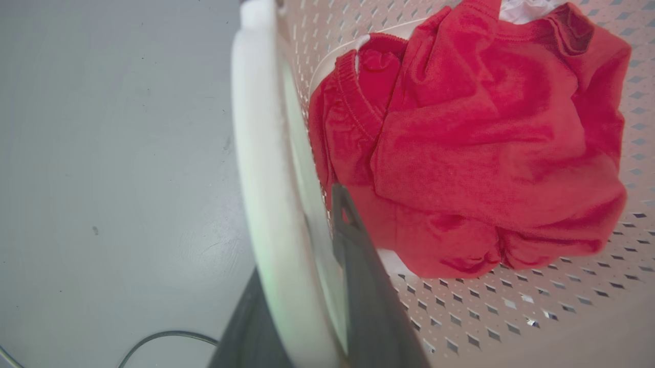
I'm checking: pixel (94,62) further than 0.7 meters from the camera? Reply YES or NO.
NO
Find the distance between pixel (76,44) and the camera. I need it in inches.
It's 13.2 inches away.
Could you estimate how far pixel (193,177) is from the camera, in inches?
I'd estimate 13.7 inches.
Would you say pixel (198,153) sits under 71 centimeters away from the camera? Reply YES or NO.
YES
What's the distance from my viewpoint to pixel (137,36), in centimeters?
Depth: 33.3 centimeters.
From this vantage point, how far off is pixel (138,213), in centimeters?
The depth is 34.8 centimeters.
